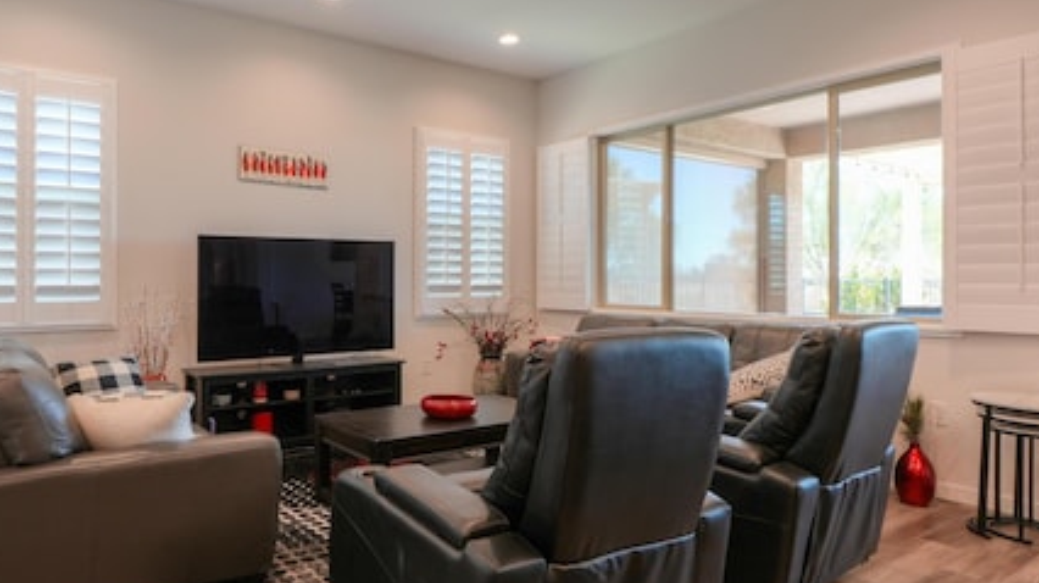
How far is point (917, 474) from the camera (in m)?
3.883
